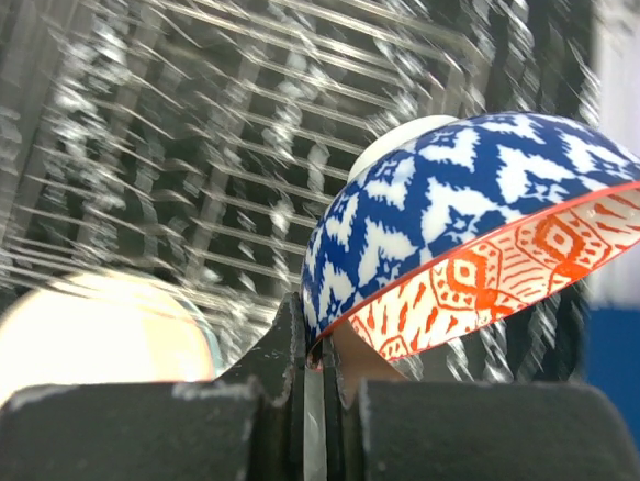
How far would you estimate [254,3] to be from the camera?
1.574ft

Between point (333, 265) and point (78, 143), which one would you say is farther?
point (78, 143)

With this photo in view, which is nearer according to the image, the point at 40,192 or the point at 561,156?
the point at 561,156

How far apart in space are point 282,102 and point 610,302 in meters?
0.457

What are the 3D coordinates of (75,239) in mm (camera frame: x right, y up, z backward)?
(-253, 1, -442)

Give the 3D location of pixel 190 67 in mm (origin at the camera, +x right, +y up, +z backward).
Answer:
(-140, 187, -467)

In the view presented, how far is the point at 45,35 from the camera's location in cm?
44.5

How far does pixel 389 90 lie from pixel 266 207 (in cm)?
19.7

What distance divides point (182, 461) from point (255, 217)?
444 millimetres

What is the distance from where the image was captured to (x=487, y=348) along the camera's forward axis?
0.509 metres

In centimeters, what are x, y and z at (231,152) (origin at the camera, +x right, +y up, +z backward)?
(-9.7, 9.6, -47.0)

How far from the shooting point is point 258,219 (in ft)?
1.549

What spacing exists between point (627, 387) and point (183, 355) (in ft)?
1.600

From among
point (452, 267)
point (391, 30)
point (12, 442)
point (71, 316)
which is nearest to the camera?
point (12, 442)

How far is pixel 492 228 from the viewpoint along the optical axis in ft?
0.265

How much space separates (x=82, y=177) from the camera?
1.462ft

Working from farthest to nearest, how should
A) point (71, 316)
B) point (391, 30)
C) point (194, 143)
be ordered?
point (391, 30) → point (194, 143) → point (71, 316)

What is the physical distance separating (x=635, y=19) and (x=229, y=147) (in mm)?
551

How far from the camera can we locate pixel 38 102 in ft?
1.449

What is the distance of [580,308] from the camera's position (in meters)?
0.530

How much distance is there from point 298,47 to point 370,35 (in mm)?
87

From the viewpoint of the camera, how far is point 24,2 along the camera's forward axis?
0.443 m

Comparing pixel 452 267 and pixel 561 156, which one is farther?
pixel 452 267
